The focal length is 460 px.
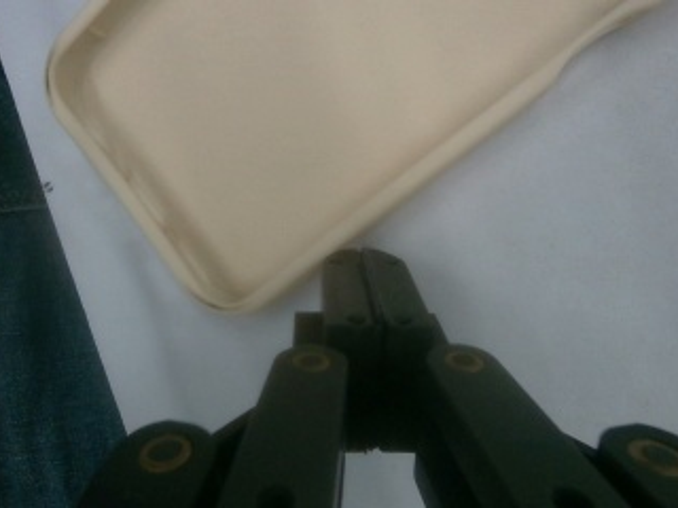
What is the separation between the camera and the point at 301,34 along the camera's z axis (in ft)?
0.356

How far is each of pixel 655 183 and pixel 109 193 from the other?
130 millimetres

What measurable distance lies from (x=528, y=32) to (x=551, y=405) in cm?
8.3

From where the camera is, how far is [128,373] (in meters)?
0.127

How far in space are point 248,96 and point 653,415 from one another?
11.8cm

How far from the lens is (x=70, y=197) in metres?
0.124

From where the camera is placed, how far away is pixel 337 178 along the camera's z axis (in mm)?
111

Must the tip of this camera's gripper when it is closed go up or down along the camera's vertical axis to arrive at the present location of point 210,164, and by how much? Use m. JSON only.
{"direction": "up", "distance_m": 0.029}

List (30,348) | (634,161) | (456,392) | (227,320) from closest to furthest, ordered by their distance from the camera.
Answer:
(456,392) → (634,161) → (227,320) → (30,348)

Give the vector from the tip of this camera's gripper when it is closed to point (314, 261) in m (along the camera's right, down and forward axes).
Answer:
(-0.009, -0.005, 0.000)

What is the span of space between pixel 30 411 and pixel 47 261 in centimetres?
6.1

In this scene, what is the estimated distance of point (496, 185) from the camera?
104 mm

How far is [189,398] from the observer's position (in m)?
0.126

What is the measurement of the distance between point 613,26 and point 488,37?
0.024m

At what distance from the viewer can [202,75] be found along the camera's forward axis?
0.113 m

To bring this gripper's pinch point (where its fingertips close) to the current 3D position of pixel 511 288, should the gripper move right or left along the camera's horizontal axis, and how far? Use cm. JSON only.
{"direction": "right", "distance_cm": 3.6}

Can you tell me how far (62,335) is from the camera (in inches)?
7.31

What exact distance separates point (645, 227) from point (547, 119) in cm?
3.1

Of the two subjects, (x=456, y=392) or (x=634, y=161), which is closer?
(x=456, y=392)

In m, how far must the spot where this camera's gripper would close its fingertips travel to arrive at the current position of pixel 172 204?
0.051

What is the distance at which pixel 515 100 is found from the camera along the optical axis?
9.9 centimetres

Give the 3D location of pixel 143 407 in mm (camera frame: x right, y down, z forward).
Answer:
(-56, 44, 128)

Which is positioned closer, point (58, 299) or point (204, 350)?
point (204, 350)

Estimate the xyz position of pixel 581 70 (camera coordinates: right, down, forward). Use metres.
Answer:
(0.051, -0.039, 0.099)

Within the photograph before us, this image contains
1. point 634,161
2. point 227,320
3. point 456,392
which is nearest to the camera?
point 456,392

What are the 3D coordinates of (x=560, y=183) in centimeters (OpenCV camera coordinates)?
(4.8, -1.5, 10.1)

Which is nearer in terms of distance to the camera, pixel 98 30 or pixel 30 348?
pixel 98 30
